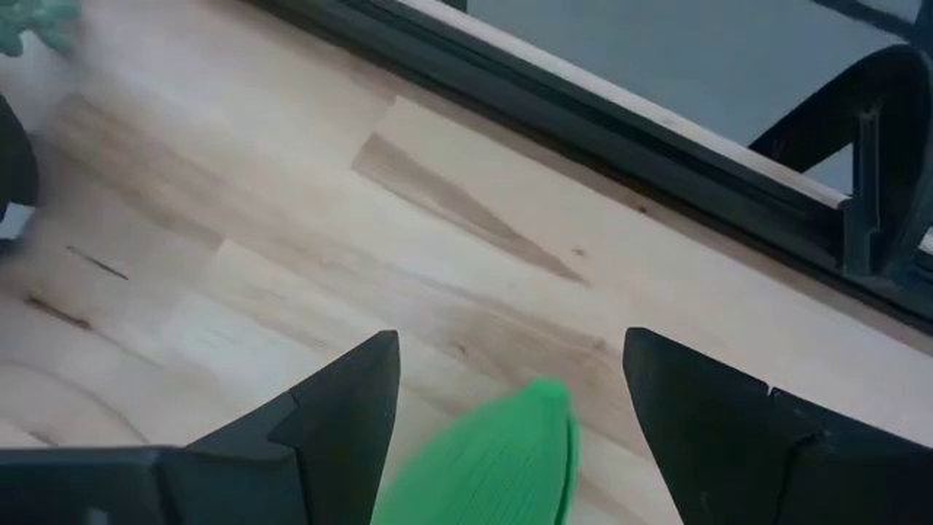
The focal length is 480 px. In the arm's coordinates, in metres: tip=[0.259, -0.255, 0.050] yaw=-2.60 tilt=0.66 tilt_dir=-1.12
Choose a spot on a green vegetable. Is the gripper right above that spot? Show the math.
Green vegetable: at (489, 455)
Going straight down, the gripper lands at: (484, 370)
Gap right in the picture ~ -0.002 m
Gap up in the picture ~ -0.025 m
Picture right, in the arm's axes = (cos(yaw), sin(yaw)) = (cos(-2.60), sin(-2.60)) = (-0.857, -0.516)
Picture up, in the arm's axes = (-sin(yaw), cos(yaw)) = (0.516, -0.857)
Move = gap right * picture right + gap up * picture up = -0.002 * (-0.857, -0.516) + (-0.025) * (0.516, -0.857) = (-0.011, 0.022) m
New position = tip + move = (0.259, -0.255) + (-0.011, 0.022) = (0.248, -0.233) m
Length of the move = sqrt((-0.011)**2 + 0.022**2) = 0.025 m
Lined up (within 0.02 m)? 0.025 >= 0.02, so no
